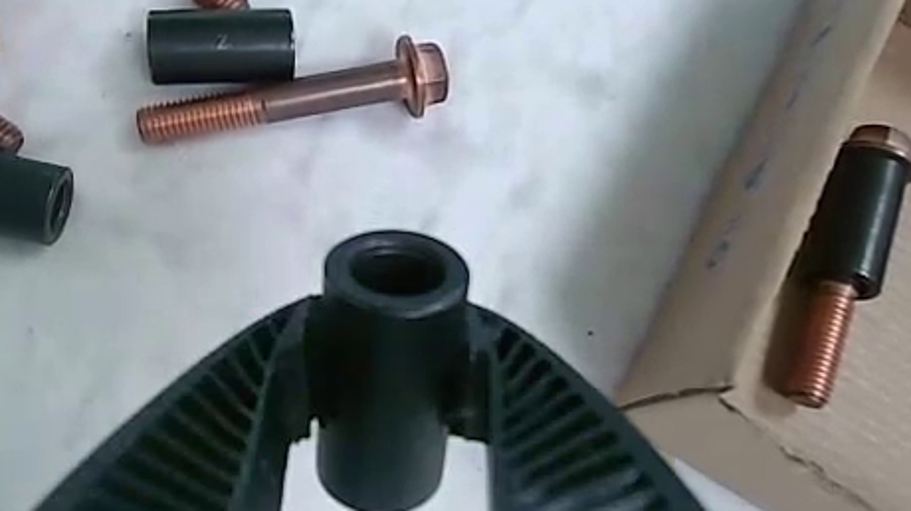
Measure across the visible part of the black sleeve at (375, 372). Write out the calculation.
True span: about 2.3 cm
Edges: (309, 372), (472, 372)
Span in pixels = 472 - 309 = 163 px
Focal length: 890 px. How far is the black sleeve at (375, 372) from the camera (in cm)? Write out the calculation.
Distance = focal length * true span / span in pixels = 890 * 2.3 / 163 = 12.6 cm
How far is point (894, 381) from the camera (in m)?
0.22
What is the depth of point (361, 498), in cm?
13.2
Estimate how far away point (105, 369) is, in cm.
18.8
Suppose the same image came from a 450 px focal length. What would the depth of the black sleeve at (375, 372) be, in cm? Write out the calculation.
Distance = focal length * true span / span in pixels = 450 * 2.3 / 163 = 6.3 cm
